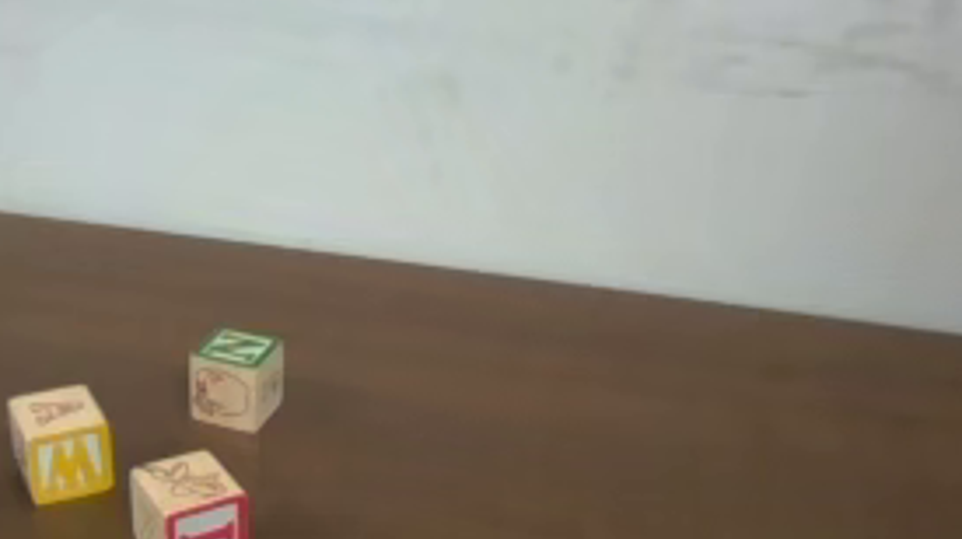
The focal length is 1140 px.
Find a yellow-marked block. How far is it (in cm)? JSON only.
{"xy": [61, 428], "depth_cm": 40.9}
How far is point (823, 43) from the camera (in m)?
0.54
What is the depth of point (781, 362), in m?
0.55
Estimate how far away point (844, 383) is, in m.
0.54
